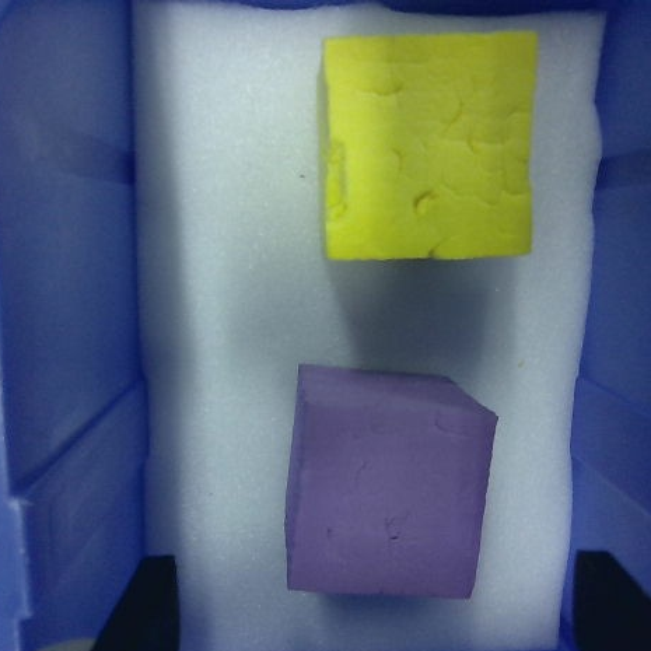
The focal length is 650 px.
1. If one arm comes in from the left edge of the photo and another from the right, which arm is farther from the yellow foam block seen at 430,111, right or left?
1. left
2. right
1
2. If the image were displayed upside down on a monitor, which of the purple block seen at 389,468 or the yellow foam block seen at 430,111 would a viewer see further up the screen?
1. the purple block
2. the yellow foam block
1
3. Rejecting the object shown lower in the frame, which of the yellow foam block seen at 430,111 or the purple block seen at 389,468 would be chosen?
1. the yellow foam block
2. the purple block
1
